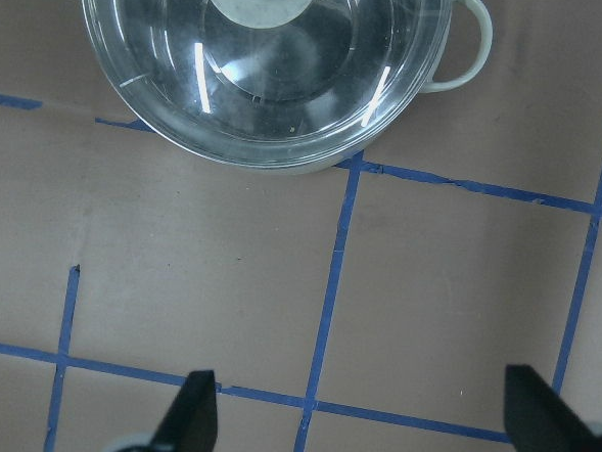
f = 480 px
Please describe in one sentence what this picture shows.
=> A round, transparent object with a looped handle rests near the top of a brownish surface marked with a grid of blue lines, while two dark gripper fingertips are visible at the bottom edge.
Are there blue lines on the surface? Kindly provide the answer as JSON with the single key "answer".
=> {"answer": "yes"}
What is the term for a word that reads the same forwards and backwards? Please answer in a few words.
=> A palindrome
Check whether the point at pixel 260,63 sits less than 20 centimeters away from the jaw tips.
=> No.
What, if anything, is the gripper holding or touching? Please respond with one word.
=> Nothing
